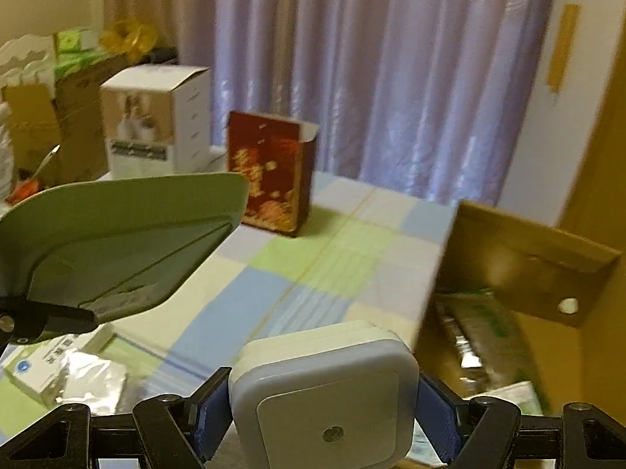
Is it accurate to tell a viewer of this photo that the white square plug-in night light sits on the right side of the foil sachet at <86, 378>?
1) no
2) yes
2
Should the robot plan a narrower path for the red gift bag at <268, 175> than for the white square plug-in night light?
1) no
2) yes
1
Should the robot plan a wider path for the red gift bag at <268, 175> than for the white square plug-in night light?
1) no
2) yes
2
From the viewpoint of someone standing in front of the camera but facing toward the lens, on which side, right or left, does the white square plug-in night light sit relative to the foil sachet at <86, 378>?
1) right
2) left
2
